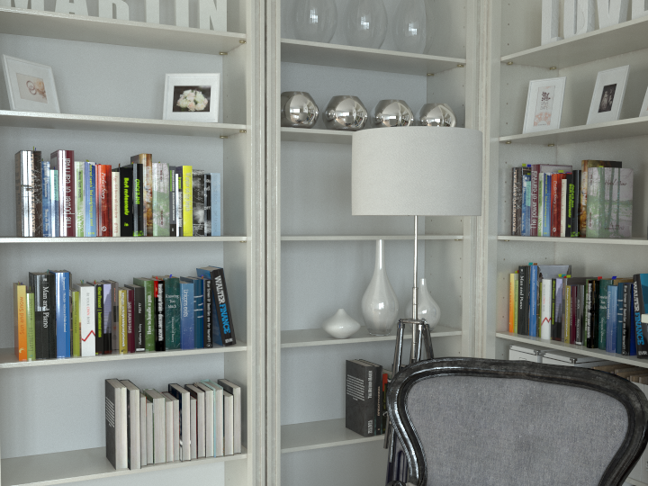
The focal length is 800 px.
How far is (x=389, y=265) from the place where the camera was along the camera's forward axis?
3603 millimetres

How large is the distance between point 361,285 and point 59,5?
166cm

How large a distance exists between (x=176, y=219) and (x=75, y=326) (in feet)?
1.68

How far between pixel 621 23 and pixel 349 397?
69.4 inches

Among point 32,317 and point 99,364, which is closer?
point 32,317

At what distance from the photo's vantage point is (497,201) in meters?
3.32

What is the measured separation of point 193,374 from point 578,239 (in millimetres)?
1584

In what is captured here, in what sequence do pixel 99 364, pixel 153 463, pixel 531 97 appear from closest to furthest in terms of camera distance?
pixel 153 463 < pixel 99 364 < pixel 531 97

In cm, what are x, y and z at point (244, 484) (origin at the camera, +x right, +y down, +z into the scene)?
(-31, 94, 307)

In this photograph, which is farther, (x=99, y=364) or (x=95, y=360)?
(x=99, y=364)

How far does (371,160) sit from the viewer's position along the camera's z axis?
2.50 metres

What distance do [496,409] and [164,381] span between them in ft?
4.60

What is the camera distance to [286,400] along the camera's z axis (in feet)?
11.2

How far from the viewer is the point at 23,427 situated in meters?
2.94

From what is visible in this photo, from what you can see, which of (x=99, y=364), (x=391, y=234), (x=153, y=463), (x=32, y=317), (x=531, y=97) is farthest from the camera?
(x=391, y=234)

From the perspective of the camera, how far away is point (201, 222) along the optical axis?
2918 mm

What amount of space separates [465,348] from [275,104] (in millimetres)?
1299

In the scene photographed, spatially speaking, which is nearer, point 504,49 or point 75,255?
point 75,255

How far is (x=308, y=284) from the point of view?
343 centimetres

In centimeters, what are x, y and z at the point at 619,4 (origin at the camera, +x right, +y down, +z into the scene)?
(104, -84, 283)

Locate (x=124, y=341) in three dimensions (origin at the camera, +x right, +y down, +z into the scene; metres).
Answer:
(-0.70, 0.35, 2.79)

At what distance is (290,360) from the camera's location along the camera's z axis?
11.2ft

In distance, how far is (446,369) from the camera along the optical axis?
97.6 inches
